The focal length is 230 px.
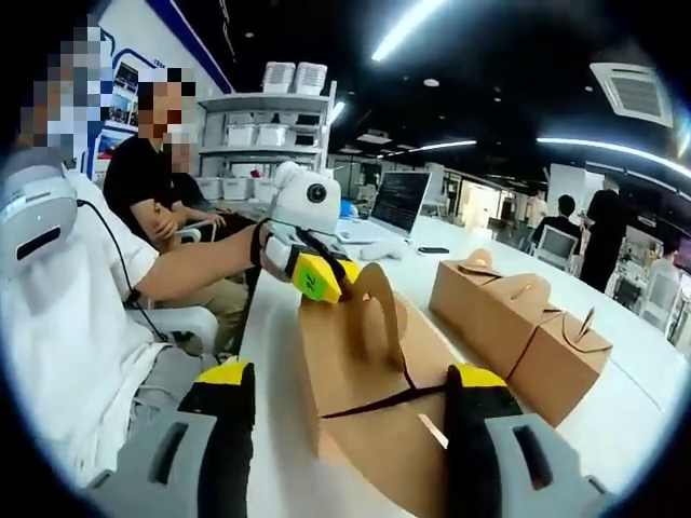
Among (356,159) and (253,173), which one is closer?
(253,173)

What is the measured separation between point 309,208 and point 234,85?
150.33 inches

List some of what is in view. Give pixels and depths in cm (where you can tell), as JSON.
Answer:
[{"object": "bare forearm", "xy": [199, 267], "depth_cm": 30.8}, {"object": "white sleeve", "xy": [121, 240]}]

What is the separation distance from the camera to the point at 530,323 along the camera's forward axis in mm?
171

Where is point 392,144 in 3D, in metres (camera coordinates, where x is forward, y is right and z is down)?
(5.108, 1.044, -2.930)

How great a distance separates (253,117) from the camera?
2.846m

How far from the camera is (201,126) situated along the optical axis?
1.822 m

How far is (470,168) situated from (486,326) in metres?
6.162

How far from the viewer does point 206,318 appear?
1.217 ft

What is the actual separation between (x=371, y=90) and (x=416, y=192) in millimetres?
3412

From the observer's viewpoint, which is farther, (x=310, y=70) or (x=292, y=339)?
(x=310, y=70)

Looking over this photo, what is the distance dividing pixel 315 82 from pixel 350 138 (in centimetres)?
364.0

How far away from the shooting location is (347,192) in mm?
5746

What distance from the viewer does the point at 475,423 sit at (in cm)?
5.5

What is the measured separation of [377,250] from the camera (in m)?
0.567

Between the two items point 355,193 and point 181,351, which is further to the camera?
point 355,193

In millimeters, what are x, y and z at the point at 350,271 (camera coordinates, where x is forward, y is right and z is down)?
(183, 0, 9)

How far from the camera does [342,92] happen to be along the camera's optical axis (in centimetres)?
314.9
